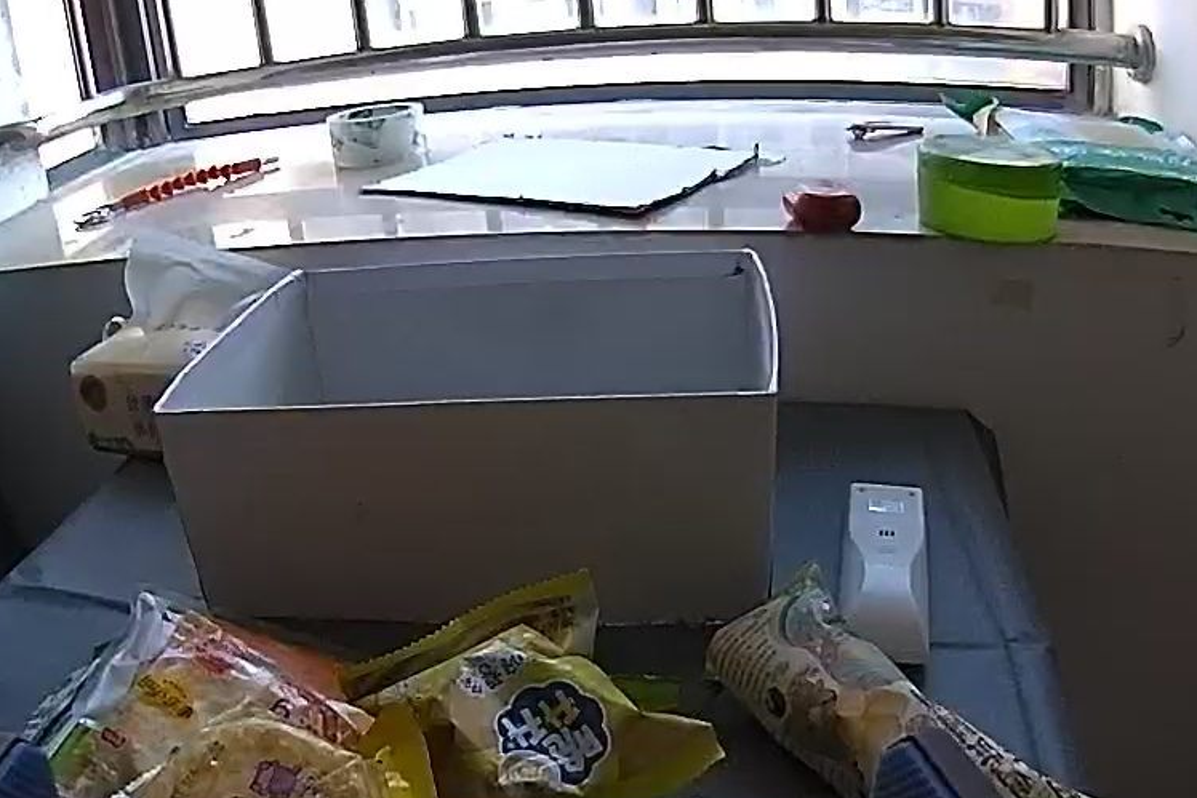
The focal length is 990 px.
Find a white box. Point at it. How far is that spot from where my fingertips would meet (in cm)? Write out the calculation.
Where the fingertips would meet: pixel (461, 734), depth: about 12.9 cm
White box: pixel (396, 440), depth: about 43.4 cm
Forward = object depth - fingertip depth = 43.4 - 12.9 = 30.5 cm
Right of the fingertips: about -2.6 cm
Down from the fingertips: about -4.6 cm
Distance = sqrt(forward^2 + right^2 + down^2) = sqrt(30.5^2 + (-2.6)^2 + (-4.6)^2) = 31.0 cm
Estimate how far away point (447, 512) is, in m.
0.449
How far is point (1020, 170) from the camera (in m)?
0.518
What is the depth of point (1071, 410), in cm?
58.8
